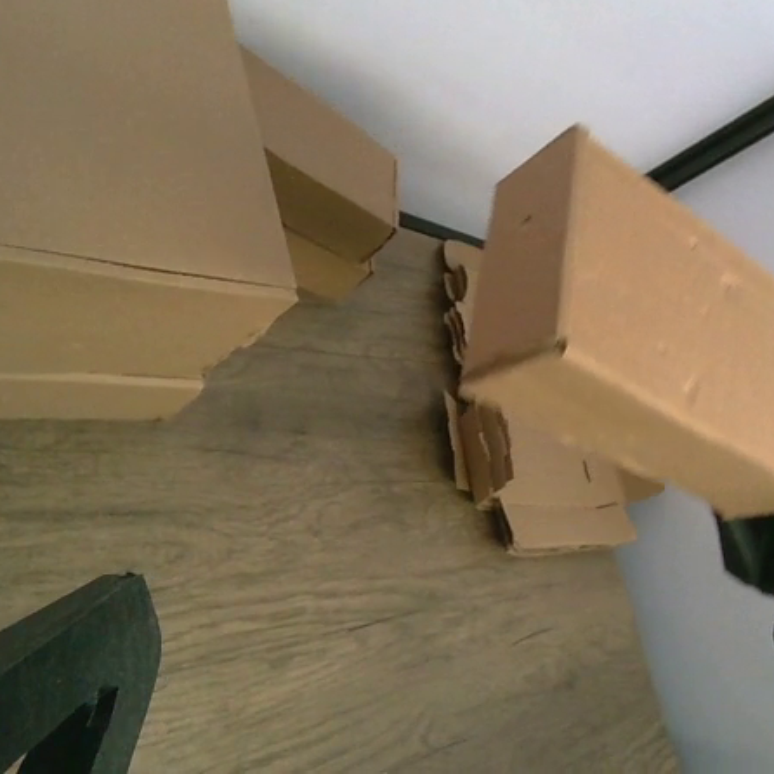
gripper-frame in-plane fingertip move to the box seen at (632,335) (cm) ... 5.9 to the right and 2.1 down
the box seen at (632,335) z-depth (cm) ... 24.1
